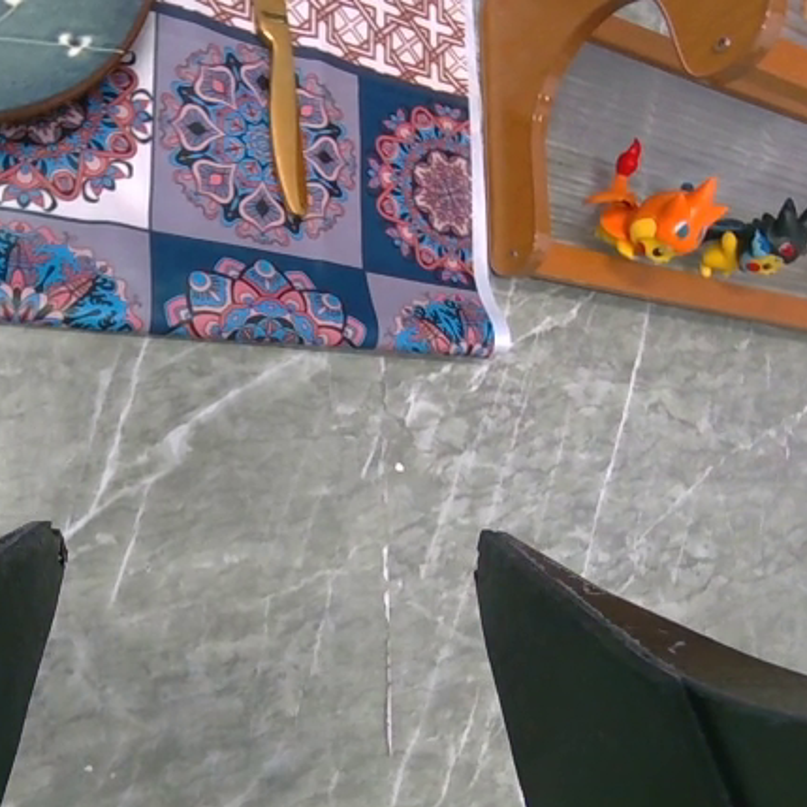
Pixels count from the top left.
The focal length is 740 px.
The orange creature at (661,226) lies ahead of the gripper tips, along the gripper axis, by 10.7 in.
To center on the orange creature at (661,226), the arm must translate right.
